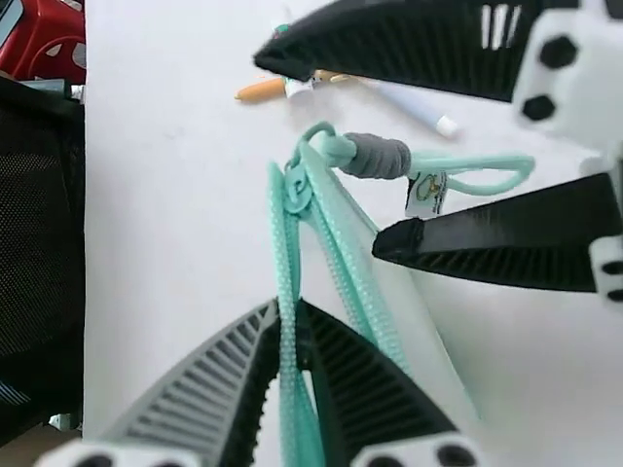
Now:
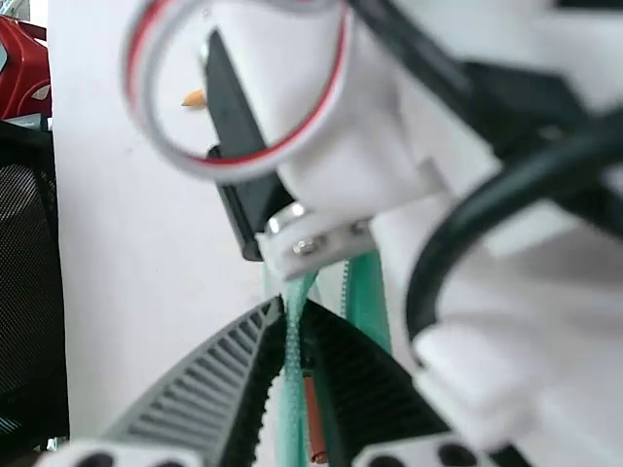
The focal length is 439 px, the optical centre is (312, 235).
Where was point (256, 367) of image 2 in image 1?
on the gripper
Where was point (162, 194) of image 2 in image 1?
[203, 187]
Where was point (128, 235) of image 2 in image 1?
[162, 225]
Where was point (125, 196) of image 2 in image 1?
[161, 183]
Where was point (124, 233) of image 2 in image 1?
[157, 222]
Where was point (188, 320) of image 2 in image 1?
[220, 321]
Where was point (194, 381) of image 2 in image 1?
on the gripper
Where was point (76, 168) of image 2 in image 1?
[109, 147]
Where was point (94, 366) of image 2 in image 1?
[113, 352]
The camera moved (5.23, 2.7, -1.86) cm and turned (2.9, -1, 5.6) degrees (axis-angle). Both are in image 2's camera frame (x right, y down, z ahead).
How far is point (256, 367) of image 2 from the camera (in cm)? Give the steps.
Same point in image 1: it moves with the camera, so can't triangulate
Depth by eye ≈ 10.1 cm
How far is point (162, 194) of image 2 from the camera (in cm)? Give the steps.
Same point in image 1: (203, 187)
Lens distortion: small
Without the rotation = (203, 187) rotated by (-2.9, 1, -5.6) degrees = (208, 220)
Parallax in x = 208 - 162 = 46 px
Pixels from centre = 208 - 312 = -104 px
Depth = (focal length · move right - pixels from centre · move ahead) / parallax = (439 · 5.23 - (-104) · (-1.86)) / 46 = (2295.97 - 193.44) / 46 = 2102.53 / 46 = 45.7 cm
